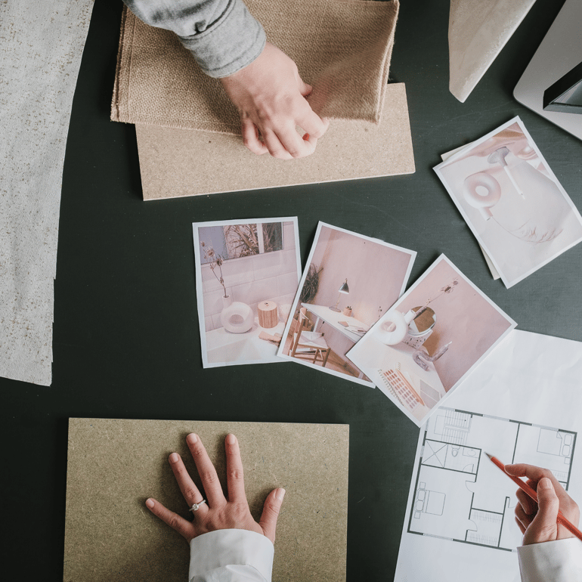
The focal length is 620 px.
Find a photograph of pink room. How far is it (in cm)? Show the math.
Pixel: (431, 339)
Endpoints: (382, 391), (478, 289)
Apparent size = √((478 - 382)² + (391 - 289)²) = 140 px
True size ≈ 17.5 cm
Distance from the camera = focal length × true size / apparent size = 620 × 17.5 / 140 = 77.5 cm
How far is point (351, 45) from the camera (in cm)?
71.3
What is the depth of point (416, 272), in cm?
78.3
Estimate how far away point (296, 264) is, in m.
0.78
